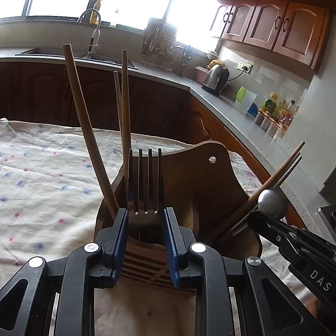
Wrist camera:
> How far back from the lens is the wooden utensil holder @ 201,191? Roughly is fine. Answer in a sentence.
Its depth is about 18 centimetres.
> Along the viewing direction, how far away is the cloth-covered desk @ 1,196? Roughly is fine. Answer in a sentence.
It's about 20 centimetres away.
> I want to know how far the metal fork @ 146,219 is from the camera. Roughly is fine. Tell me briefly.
13 centimetres from the camera.
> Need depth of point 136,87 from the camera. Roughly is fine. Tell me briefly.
Maybe 104 centimetres.
